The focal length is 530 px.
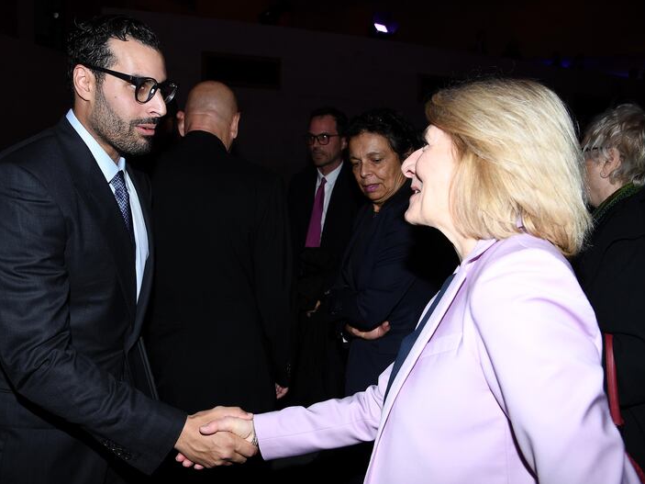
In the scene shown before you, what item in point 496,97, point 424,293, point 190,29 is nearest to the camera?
point 496,97

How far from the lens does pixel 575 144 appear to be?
3.78 ft

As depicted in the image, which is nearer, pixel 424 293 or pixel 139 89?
pixel 139 89

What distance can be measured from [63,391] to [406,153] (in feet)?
6.26

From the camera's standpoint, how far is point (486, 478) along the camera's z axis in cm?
104

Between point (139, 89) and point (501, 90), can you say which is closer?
point (501, 90)

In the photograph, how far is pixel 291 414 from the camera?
1579 millimetres

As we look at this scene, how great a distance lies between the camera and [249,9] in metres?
9.16

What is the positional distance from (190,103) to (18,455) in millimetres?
1683

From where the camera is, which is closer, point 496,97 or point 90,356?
point 496,97

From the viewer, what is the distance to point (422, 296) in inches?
93.7

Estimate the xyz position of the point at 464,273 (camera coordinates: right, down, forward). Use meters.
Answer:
(0.31, 0.07, 1.14)

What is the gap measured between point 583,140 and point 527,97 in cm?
127

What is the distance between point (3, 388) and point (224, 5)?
8.83 m

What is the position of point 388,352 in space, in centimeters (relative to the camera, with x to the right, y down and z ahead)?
(29, 48, 232)

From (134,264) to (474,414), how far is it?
108cm

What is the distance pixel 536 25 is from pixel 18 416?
37.4ft

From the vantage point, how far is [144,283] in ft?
5.52

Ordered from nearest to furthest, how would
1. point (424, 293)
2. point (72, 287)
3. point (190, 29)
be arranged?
1. point (72, 287)
2. point (424, 293)
3. point (190, 29)

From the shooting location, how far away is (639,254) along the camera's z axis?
174 centimetres

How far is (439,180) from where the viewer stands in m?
1.24

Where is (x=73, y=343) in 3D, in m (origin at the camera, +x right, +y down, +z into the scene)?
(-0.70, 0.29, 1.46)

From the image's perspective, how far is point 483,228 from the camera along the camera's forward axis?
115cm
